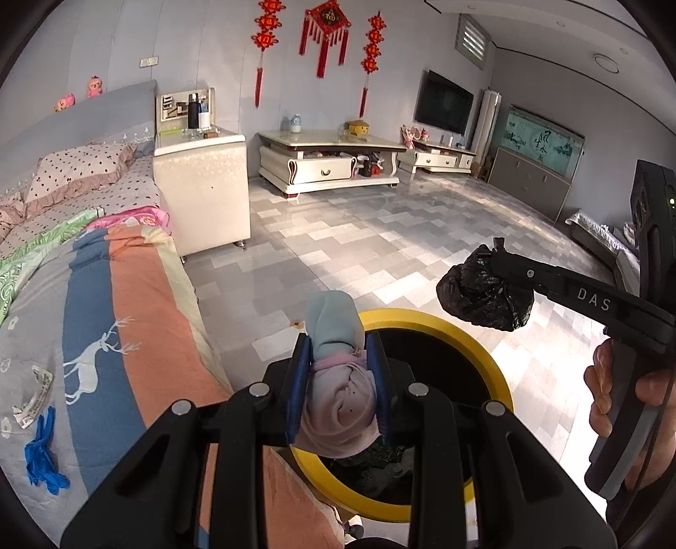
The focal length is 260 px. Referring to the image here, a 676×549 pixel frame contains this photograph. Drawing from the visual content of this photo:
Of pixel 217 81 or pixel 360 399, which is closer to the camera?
pixel 360 399

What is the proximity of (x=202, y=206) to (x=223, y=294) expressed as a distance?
0.437 metres

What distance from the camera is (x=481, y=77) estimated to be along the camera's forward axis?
3276mm

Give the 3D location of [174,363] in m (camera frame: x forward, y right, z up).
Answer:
(0.270, -0.212, -0.115)

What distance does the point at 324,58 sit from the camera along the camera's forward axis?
1.903 m

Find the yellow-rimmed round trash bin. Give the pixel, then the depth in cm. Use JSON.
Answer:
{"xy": [443, 366], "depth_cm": 34.3}

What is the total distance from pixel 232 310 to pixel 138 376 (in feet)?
2.632

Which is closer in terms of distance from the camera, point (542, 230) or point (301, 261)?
point (301, 261)

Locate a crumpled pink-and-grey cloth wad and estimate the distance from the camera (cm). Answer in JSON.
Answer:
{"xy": [338, 397], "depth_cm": 8.6}

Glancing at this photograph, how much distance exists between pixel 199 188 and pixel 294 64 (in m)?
1.764

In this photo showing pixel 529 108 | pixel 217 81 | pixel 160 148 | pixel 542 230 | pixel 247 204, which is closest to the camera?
pixel 160 148

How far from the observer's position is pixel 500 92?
11.000ft

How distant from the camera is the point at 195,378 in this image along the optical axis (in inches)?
10.46

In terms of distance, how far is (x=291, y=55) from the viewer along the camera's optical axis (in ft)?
5.686

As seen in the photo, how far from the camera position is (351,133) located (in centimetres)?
248.1

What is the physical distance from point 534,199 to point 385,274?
12.856 ft

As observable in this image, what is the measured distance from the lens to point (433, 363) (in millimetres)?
353

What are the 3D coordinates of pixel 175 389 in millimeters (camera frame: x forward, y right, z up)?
(242, -195, -137)

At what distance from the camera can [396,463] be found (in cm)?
34.1
